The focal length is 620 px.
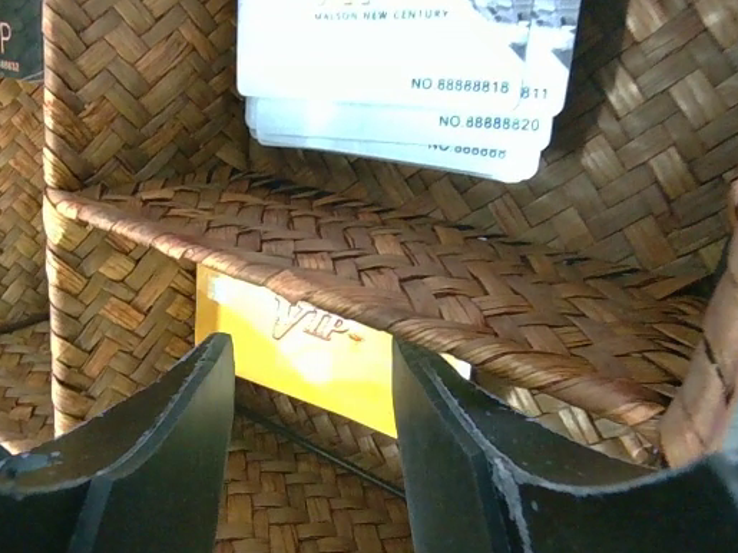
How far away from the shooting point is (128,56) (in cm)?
16.1

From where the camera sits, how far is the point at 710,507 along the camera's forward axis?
0.036 meters

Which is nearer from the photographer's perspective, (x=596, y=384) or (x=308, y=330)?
(x=596, y=384)

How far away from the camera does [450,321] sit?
0.115 metres

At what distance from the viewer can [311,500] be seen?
0.202 m

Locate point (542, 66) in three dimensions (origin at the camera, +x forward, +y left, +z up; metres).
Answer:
(0.140, -0.038, 0.047)

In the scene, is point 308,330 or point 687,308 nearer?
point 687,308

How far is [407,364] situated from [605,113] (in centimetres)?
8.2

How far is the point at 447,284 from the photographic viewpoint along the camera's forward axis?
13.2cm

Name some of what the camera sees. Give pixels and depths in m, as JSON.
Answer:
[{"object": "orange credit card", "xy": [308, 338], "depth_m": 0.191}]

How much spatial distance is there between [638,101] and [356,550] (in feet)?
0.478

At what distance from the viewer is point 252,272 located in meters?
0.125

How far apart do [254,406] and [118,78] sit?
133 millimetres

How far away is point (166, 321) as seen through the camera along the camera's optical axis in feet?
0.668

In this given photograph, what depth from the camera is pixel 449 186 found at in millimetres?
181

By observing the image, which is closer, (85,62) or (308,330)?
(85,62)

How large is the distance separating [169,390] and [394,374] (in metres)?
0.059

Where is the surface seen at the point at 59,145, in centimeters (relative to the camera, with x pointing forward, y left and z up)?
(15.0, 7.9, 3.3)
